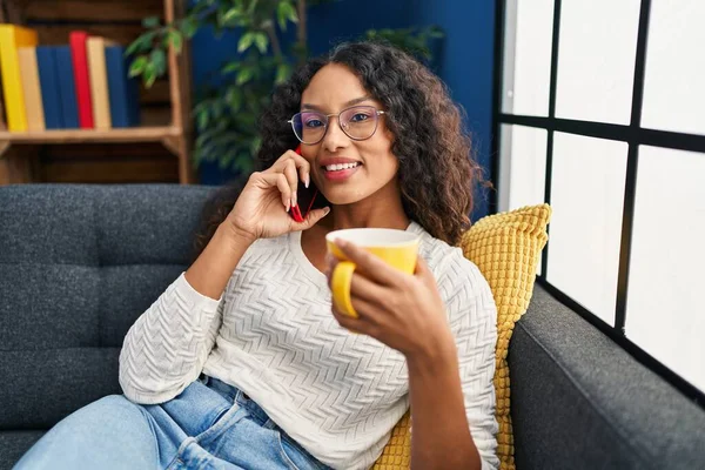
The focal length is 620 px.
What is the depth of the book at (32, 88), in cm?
224.2
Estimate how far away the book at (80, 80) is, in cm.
225.8
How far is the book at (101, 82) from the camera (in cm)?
226.8
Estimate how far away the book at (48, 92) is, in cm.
225.4
